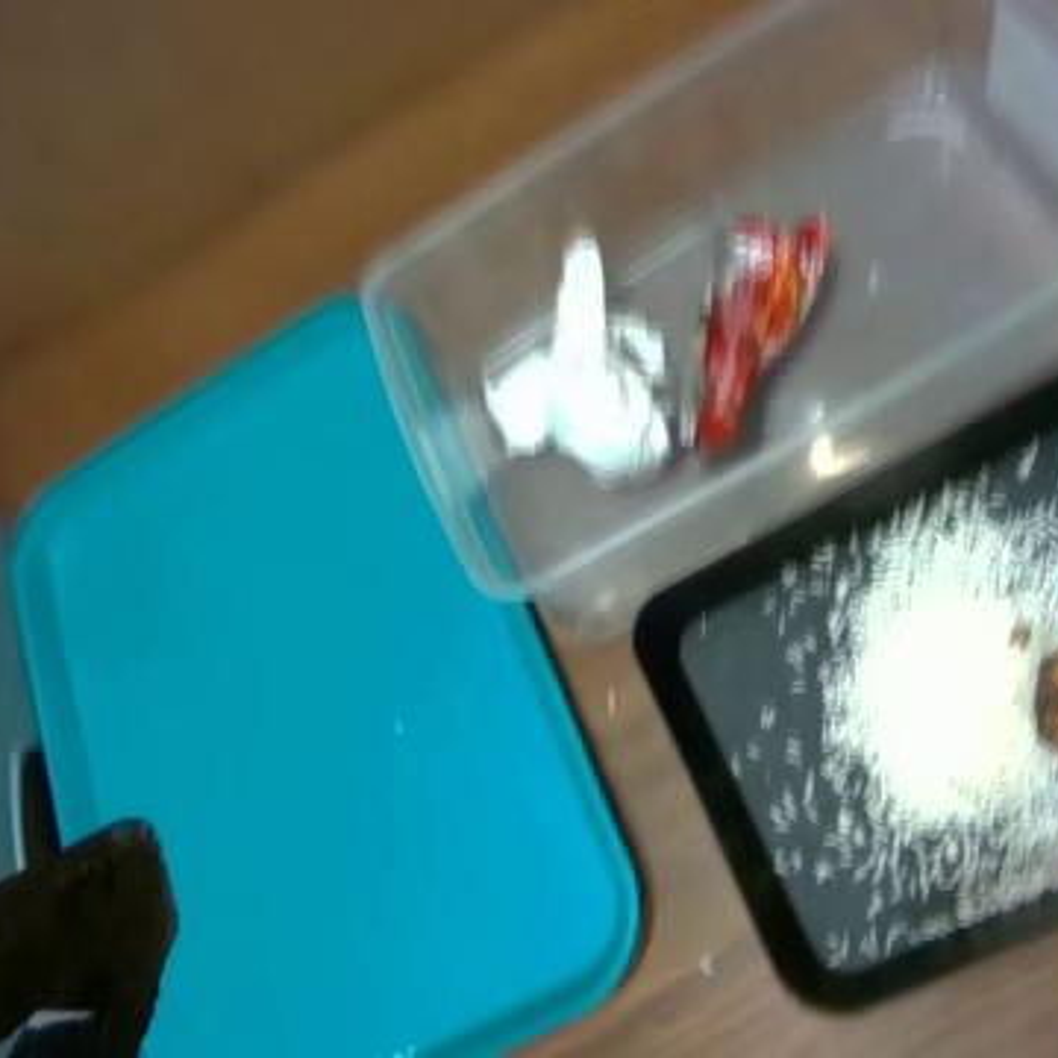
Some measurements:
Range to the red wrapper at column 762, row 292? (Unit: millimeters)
Depth: 461 millimeters.
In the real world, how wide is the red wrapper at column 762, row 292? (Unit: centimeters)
It's about 3.9 centimeters across.
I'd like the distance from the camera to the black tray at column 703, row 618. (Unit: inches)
I'd estimate 17.9 inches.
